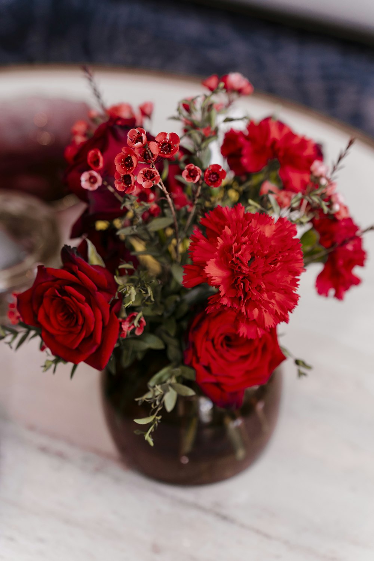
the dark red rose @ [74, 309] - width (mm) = 63
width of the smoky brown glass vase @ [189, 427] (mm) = 121
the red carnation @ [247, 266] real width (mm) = 67
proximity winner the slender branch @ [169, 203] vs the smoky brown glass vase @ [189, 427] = slender branch
